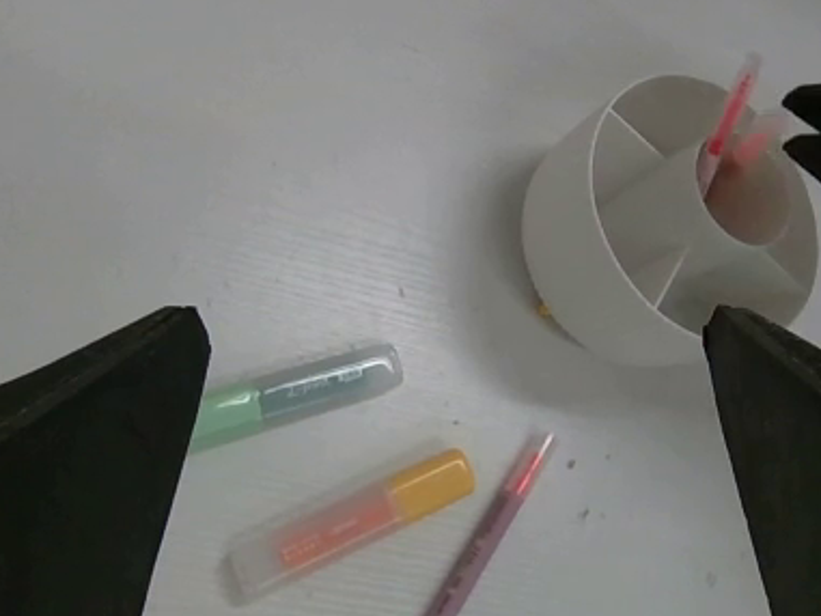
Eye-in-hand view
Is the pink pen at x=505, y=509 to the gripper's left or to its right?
Confirmed: right.
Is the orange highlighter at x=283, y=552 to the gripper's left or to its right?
Confirmed: left.
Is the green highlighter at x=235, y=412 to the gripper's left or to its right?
Confirmed: left.
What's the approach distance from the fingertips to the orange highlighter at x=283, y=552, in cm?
I'd say 4.0 cm.
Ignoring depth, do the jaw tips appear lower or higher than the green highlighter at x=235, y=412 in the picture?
The jaw tips are higher in the picture.
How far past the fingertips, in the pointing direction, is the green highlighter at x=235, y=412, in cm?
9.0 cm in the pointing direction.
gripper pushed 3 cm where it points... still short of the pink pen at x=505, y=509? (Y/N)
Y
